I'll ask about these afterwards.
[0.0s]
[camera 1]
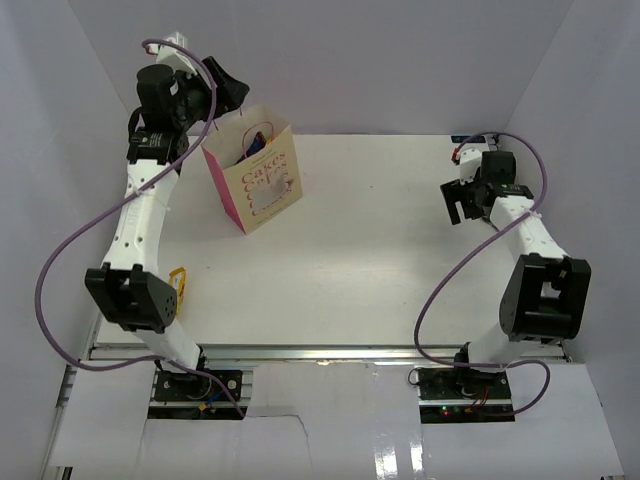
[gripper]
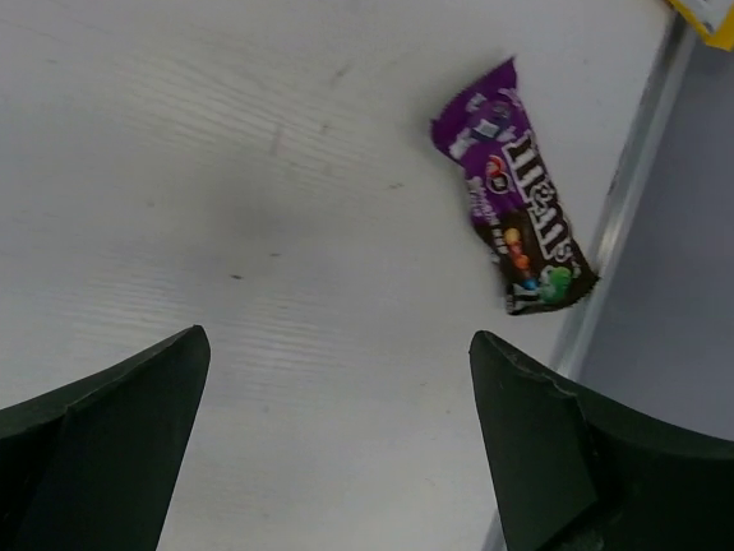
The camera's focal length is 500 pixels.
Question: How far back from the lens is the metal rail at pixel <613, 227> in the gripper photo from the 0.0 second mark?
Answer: Approx. 11.8 inches

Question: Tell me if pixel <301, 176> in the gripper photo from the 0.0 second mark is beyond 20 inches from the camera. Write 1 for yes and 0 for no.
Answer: 0

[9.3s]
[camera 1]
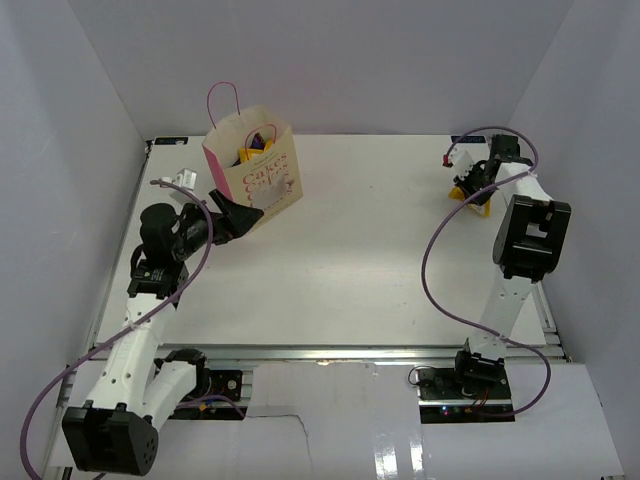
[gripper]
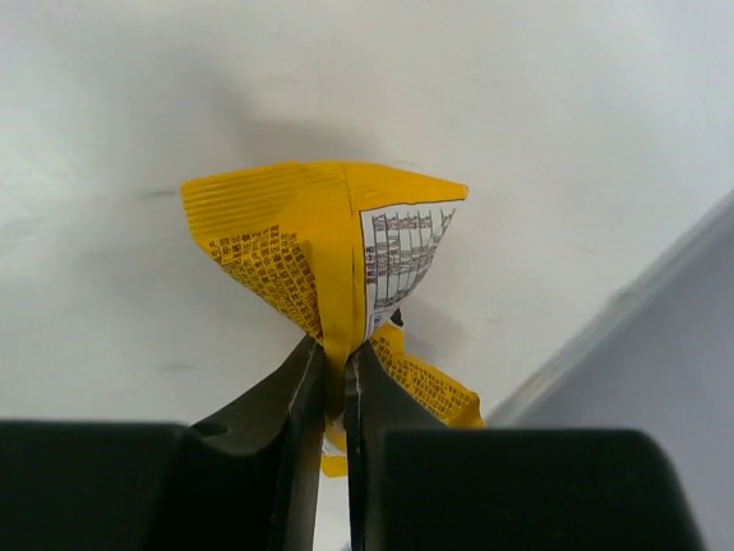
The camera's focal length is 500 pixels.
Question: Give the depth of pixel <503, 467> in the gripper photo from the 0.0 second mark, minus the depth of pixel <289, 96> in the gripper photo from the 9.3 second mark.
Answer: -1.1 inches

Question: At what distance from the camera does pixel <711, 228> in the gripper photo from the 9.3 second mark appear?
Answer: Approx. 8.5 inches

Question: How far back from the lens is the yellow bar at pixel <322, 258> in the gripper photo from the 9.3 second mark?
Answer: Approx. 4.4 inches

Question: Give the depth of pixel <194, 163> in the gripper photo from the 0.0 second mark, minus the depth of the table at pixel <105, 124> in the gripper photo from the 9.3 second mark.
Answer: 3.6 inches

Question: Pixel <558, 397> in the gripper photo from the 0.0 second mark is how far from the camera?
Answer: Approx. 3.6 inches

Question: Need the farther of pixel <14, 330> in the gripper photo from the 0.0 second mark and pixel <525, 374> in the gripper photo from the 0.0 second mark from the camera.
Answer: Pixel <14, 330> in the gripper photo from the 0.0 second mark

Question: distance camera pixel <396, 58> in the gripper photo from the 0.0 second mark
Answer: Approx. 9.4 inches

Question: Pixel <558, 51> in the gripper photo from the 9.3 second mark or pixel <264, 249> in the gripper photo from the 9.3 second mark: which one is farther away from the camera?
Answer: Pixel <558, 51> in the gripper photo from the 9.3 second mark

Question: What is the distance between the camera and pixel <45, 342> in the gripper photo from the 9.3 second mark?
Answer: Approx. 6.0 inches

